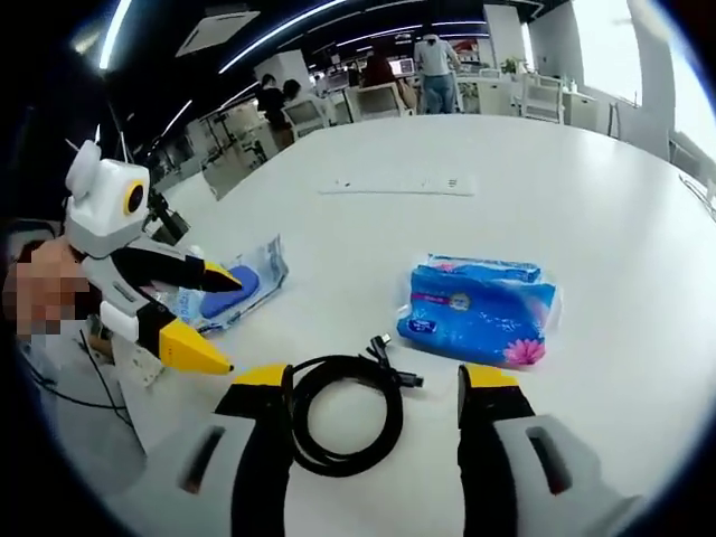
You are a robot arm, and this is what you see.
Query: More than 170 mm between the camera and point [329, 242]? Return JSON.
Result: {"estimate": true}
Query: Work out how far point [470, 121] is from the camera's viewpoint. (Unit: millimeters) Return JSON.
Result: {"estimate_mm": 626}
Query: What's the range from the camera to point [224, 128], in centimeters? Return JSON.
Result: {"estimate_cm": 375}
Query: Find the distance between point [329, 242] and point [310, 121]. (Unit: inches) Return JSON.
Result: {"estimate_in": 106}
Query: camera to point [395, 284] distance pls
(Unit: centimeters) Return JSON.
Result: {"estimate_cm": 25}
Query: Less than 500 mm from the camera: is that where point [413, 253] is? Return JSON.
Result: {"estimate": true}
